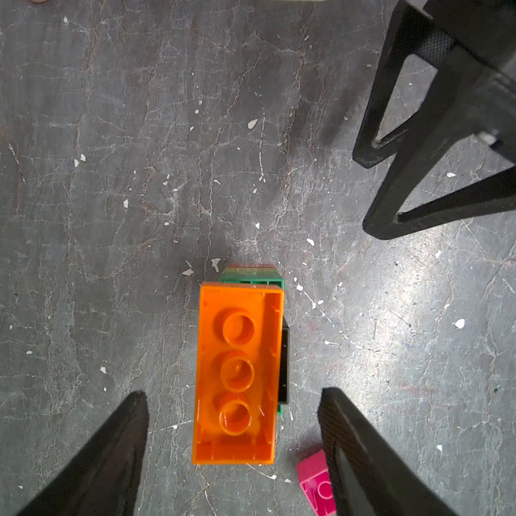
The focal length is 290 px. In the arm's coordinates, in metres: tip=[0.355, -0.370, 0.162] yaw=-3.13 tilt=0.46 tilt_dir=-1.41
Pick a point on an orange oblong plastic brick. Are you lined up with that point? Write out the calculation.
Orange oblong plastic brick: at (241, 310)
Where the gripper would land: (236, 388)
Error right in the picture: about 0.002 m
Error up in the picture: about 0.028 m
Picture right, in the arm's axes = (cos(yaw), sin(yaw)) = (cos(-3.13), sin(-3.13)) = (-1.000, -0.012)
Picture up, in the arm's axes = (-sin(yaw), cos(yaw)) = (0.012, -1.000)
Move = error right * picture right + error up * picture up = 0.002 * (-1.000, -0.012) + 0.028 * (0.012, -1.000) = (-0.002, -0.028) m
Goal = tip + move = (0.355, -0.370) + (-0.002, -0.028) = (0.353, -0.398) m
Distance to move = sqrt((-0.002)^2 + (-0.028)^2) = 0.028 m
Lined up (within 0.02 m)? 0.028 >= 0.02, so no
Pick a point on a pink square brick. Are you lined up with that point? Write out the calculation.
Pink square brick: at (313, 475)
Where the gripper would land: (236, 388)
Error right in the picture: about 0.052 m
Error up in the picture: about -0.117 m
Picture right, in the arm's axes = (cos(yaw), sin(yaw)) = (cos(-3.13), sin(-3.13)) = (-1.000, -0.012)
Picture up, in the arm's axes = (-sin(yaw), cos(yaw)) = (0.012, -1.000)
Move = error right * picture right + error up * picture up = 0.052 * (-1.000, -0.012) + (-0.117) * (0.012, -1.000) = (-0.053, 0.116) m
Goal = tip + move = (0.355, -0.370) + (-0.053, 0.116) = (0.302, -0.254) m
Distance to move = sqrt((-0.053)^2 + 0.116^2) = 0.128 m
Lined up (within 0.02 m)? 0.128 >= 0.02, so no
